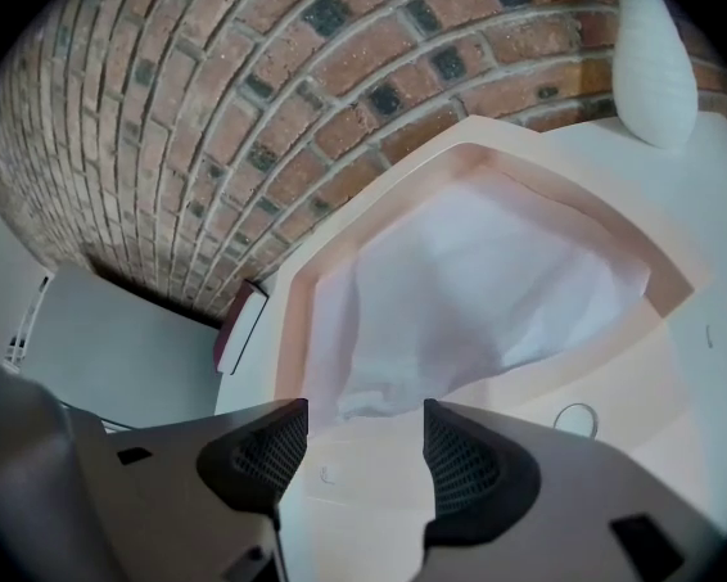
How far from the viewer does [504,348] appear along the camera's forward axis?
0.12 meters

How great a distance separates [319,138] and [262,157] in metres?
0.10

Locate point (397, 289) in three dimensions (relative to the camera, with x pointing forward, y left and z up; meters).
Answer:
(0.202, -0.035, 0.001)

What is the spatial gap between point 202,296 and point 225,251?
0.40 metres

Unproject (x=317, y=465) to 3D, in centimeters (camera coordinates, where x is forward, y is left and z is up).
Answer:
(15.8, 4.8, -18.3)

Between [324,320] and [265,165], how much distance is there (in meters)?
0.27

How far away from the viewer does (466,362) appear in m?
0.13

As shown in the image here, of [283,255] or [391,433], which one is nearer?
[391,433]

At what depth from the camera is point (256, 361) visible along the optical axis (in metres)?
0.37

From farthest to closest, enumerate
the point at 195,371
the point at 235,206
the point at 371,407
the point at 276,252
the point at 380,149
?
the point at 195,371
the point at 276,252
the point at 235,206
the point at 380,149
the point at 371,407

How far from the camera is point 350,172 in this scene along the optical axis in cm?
28.4

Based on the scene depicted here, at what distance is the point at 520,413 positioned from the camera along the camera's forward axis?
91 millimetres

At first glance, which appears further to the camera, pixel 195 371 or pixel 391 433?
pixel 195 371

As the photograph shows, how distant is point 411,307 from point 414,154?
7.24 inches

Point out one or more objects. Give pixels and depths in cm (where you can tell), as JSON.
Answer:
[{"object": "shallow beige box", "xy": [292, 328], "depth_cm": 22.9}, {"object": "small ring", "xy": [574, 420]}]

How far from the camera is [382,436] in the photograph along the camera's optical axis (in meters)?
0.14

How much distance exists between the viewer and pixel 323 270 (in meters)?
0.27

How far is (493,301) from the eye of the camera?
138 millimetres
